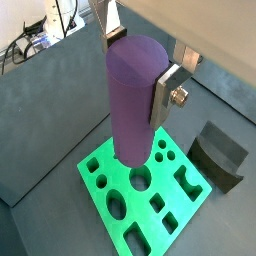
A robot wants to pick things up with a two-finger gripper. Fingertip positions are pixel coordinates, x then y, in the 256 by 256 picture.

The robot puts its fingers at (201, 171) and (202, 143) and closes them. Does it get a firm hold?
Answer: Yes

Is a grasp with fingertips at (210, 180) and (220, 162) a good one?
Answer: Yes

